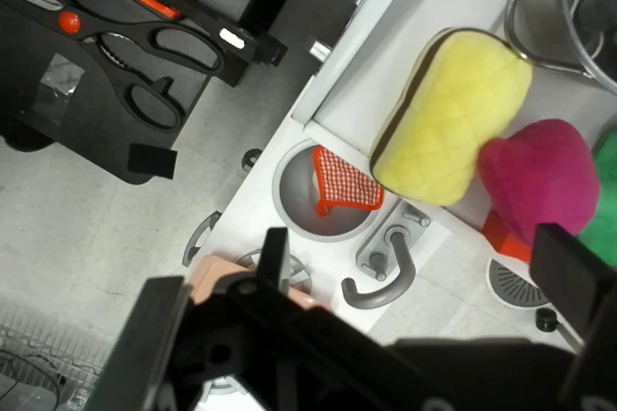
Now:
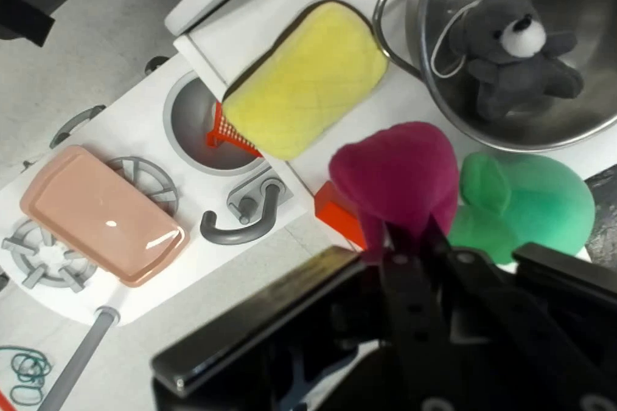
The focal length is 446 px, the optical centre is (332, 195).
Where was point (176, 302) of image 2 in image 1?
hidden
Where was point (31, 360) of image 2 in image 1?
out of view
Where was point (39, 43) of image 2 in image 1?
[170, 176]
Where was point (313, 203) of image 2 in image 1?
[484, 238]
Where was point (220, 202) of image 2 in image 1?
[350, 266]
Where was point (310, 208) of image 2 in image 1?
[479, 245]
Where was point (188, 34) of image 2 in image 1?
[314, 119]
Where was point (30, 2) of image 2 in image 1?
[154, 143]
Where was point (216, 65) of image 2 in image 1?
[347, 137]
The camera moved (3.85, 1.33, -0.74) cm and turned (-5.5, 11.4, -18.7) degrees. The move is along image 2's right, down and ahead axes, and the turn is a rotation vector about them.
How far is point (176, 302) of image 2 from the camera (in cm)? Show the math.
Match in image 1: hidden, so can't triangulate
Estimated depth ≈ 135.5 cm
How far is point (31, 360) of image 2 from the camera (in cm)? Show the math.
Match in image 1: out of view, so can't triangulate
Estimated depth ≈ 139.8 cm
